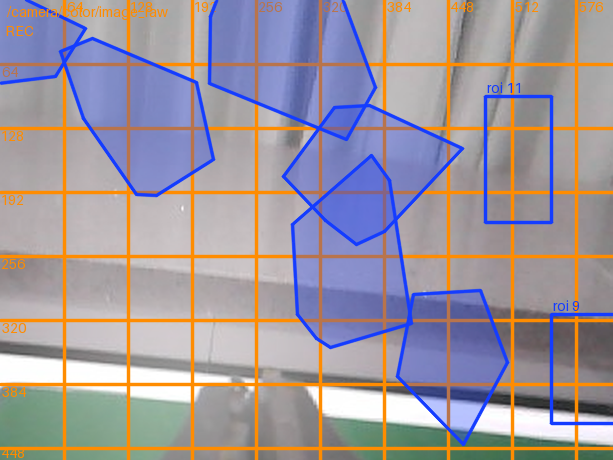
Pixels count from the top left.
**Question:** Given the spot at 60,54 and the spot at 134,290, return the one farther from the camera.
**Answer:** spot at 60,54

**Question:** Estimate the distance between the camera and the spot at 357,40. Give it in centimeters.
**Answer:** 116.3

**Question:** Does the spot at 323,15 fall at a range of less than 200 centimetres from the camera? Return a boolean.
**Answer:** true

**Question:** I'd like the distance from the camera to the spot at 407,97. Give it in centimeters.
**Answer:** 118.1

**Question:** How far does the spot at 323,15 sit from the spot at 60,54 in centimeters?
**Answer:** 37.2

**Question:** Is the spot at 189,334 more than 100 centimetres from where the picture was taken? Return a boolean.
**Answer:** false

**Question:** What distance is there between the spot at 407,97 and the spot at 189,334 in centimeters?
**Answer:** 61.5

